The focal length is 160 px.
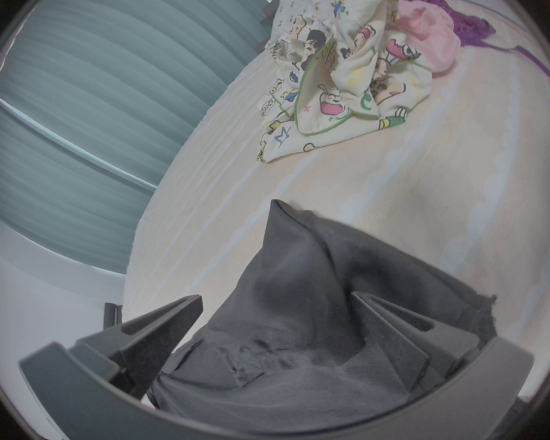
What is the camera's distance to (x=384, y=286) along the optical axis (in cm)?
8.4

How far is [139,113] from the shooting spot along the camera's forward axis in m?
0.80

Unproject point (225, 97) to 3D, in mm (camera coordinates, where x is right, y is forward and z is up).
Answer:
(-239, 634, 589)

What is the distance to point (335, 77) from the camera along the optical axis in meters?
0.12

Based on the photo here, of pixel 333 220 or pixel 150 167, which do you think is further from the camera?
pixel 150 167

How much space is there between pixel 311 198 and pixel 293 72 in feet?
0.62

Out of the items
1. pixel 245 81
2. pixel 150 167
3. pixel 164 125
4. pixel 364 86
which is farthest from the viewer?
pixel 150 167

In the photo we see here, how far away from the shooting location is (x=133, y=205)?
48.27 inches

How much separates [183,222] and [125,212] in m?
1.56

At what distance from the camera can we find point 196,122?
1.06 m

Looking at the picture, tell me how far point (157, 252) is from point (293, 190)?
1.543 feet

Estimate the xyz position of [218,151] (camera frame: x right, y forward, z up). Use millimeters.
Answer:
(-136, 356, 167)

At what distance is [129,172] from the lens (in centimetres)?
103.2

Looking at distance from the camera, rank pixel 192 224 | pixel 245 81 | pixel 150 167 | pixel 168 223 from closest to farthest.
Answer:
pixel 192 224 < pixel 168 223 < pixel 245 81 < pixel 150 167

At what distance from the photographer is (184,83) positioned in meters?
0.82

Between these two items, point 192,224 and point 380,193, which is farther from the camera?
point 192,224

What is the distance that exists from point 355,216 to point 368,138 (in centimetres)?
8.1

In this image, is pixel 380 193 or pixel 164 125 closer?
pixel 380 193

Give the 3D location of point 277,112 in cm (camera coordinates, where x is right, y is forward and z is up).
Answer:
(0.3, 19.4, 14.8)

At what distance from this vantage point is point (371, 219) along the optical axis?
10.9 cm

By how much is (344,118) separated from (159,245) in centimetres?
54.4

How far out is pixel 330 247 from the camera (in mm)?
107

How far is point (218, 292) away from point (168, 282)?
20.1cm
